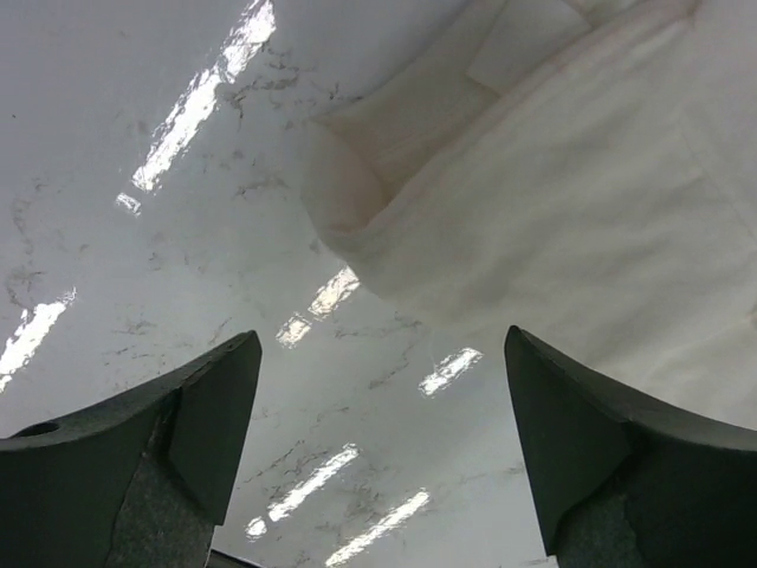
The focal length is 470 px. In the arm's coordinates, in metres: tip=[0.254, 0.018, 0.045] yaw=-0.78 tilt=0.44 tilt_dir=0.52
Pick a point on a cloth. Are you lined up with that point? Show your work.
Cloth: pixel (571, 201)
Going straight down, the gripper lands at: (369, 292)
Error right in the picture ~ 0.077 m
Error up in the picture ~ 0.034 m
Picture right, in the arm's axes = (cos(yaw), sin(yaw)) = (cos(-0.78), sin(-0.78)) = (0.711, -0.703)
Picture up, in the arm's axes = (-sin(yaw), cos(yaw)) = (0.703, 0.711)
Move = error right * picture right + error up * picture up = 0.077 * (0.711, -0.703) + 0.034 * (0.703, 0.711) = (0.079, -0.030) m
Goal = tip + move = (0.254, 0.018) + (0.079, -0.030) = (0.333, -0.012) m
Distance to move = sqrt(0.079**2 + (-0.030)**2) = 0.085 m
Lined up (within 0.02 m)? 0.085 >= 0.02, so no
